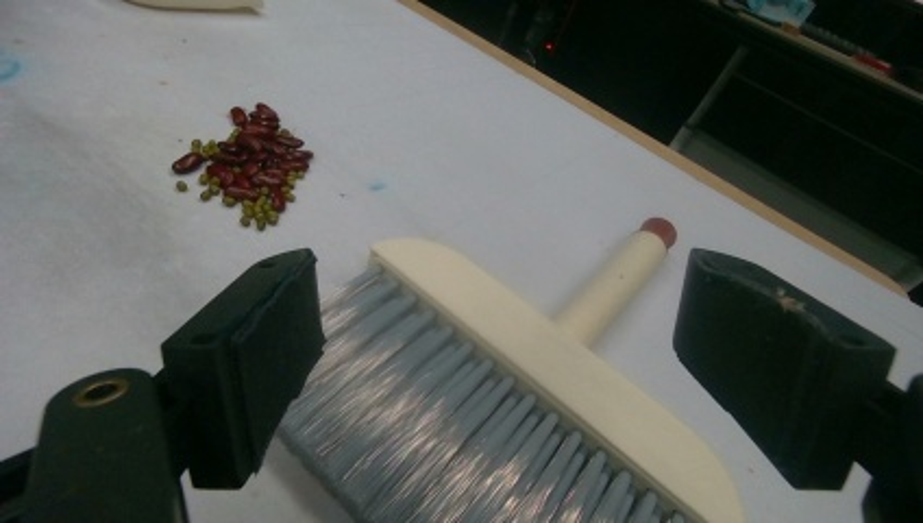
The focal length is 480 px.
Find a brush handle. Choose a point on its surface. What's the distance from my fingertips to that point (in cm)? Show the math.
Where the fingertips would meet: pixel (498, 288), depth ~ 11.2 cm
Brush handle: pixel (606, 293), depth ~ 23.3 cm
Forward = object depth - fingertip depth = 23.3 - 11.2 = 12.1 cm
Right of the fingertips ~ 6.3 cm
Down from the fingertips ~ 0.9 cm
Distance = sqrt(forward**2 + right**2 + down**2) = sqrt(12.1**2 + 6.3**2 + 0.9**2) = 13.7 cm
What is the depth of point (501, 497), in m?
0.14
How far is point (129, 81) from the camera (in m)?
0.26
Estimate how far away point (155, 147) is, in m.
0.23
